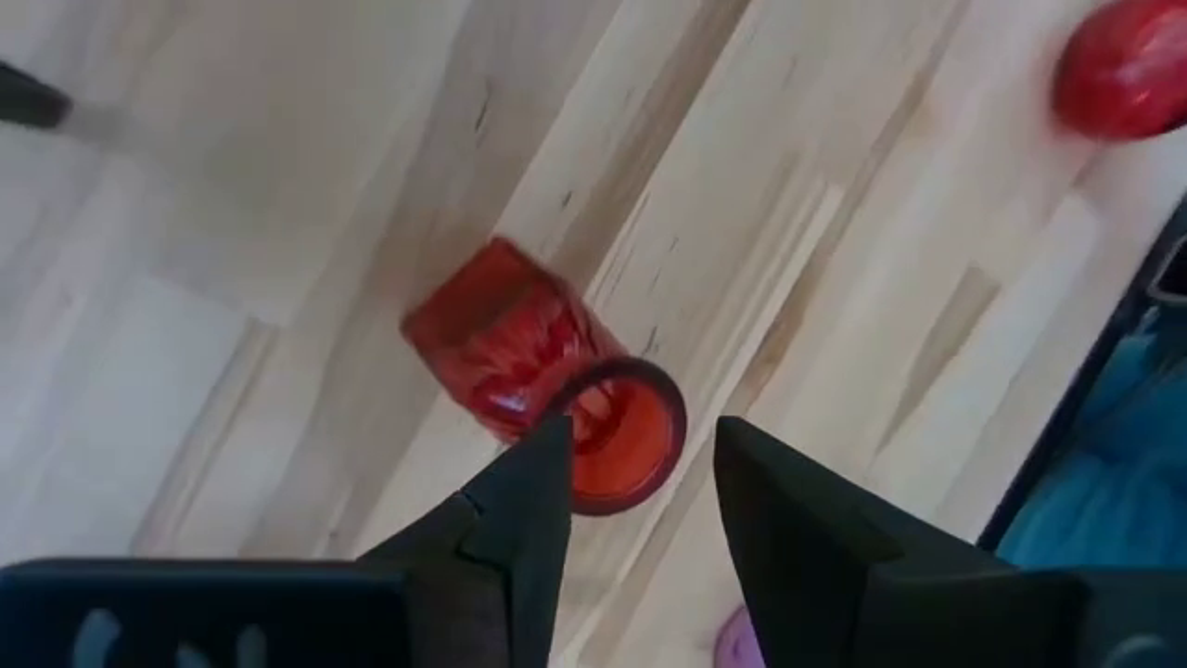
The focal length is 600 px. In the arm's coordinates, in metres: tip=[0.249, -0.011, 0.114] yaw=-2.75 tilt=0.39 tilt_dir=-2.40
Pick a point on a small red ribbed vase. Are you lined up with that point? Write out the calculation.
Small red ribbed vase: at (529, 362)
Going straight down, the gripper lands at: (503, 321)
Error right in the image ≈ -0.010 m (measured parallel to the ground, though from here the point appears right of the landing spot)
Error up in the image ≈ 0.004 m
Image right, in the arm's axes = (cos(yaw), sin(yaw)) = (cos(-2.75), sin(-2.75)) = (-0.924, -0.382)
Image up, in the arm's axes = (-sin(yaw), cos(yaw)) = (0.382, -0.924)
Move = error right · image right + error up · image up = -0.010 · (-0.924, -0.382) + 0.004 · (0.382, -0.924) = (0.011, 0.000) m
Target = tip + move = (0.249, -0.011) + (0.011, 0.000) = (0.260, -0.011) m
Distance to move = √(0.011² + 0.000²) = 0.011 m
Lined up (within 0.02 m)? 0.011 < 0.02, so yes
